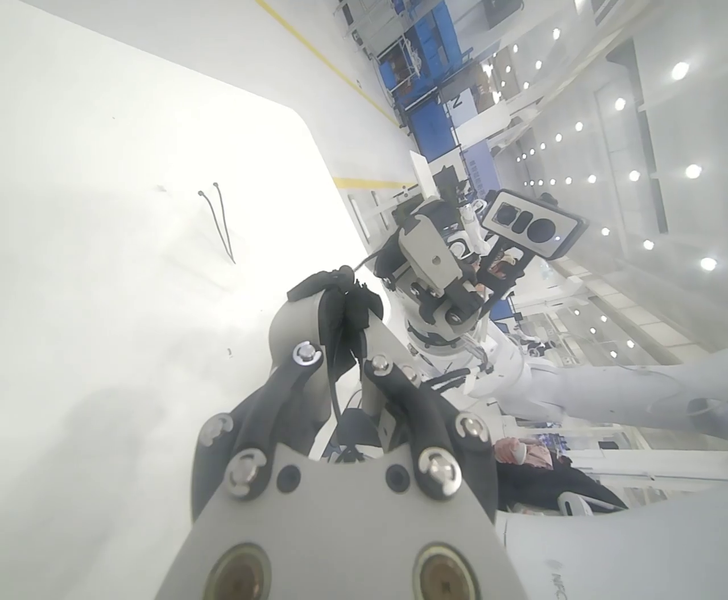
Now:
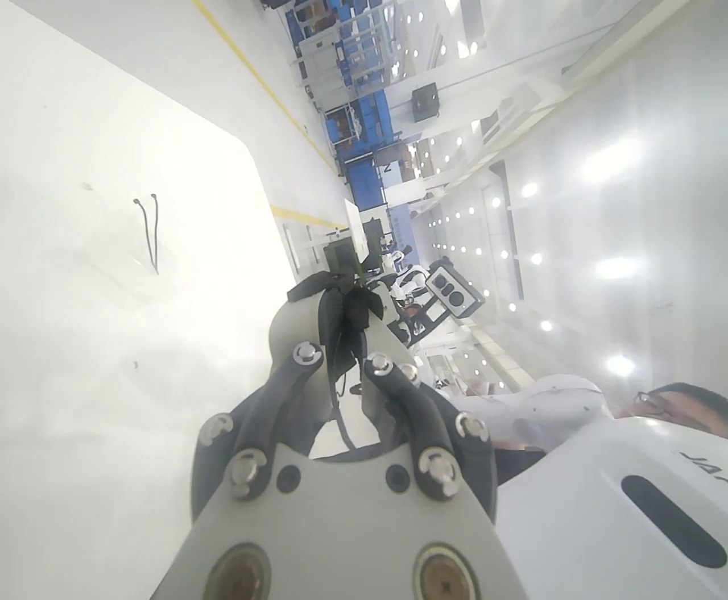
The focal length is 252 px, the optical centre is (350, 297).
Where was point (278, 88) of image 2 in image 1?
[324, 46]
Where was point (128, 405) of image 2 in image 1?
[226, 387]
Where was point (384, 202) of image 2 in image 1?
[457, 144]
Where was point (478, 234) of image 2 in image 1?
[590, 156]
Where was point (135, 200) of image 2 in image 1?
[199, 192]
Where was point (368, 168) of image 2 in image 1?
[434, 108]
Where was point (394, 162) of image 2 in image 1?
[466, 91]
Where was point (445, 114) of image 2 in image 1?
[531, 3]
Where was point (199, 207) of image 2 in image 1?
[261, 188]
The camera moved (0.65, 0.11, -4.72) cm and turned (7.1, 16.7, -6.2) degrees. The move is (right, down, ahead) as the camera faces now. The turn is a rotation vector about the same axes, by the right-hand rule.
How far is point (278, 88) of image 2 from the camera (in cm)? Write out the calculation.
In image 1: (324, 46)
Lens distortion: small
Corrected for the turn = (324, 46) rotated by (-7.1, -16.7, 6.2) degrees = (278, 85)
Disparity in y = 85 − 88 = -3 px, too small to triangulate
Depth ≈ 319.7 cm
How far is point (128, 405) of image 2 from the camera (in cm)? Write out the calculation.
In image 1: (226, 387)
Lens distortion: small
Corrected for the turn = (226, 387) rotated by (-7.1, -16.7, 6.2) degrees = (88, 428)
Disparity in x = 88 − 128 = -40 px
Pixels from centre = 88 − 350 = -262 px
Depth = (focal length × move right − pixels from centre × move ahead) ÷ disparity = (252 × 0.65 − (-262) × (-4.72)) ÷ (-40) = (163.8 − 1236.64) ÷ (-40) = -1072.84 ÷ (-40) = 26.8 cm
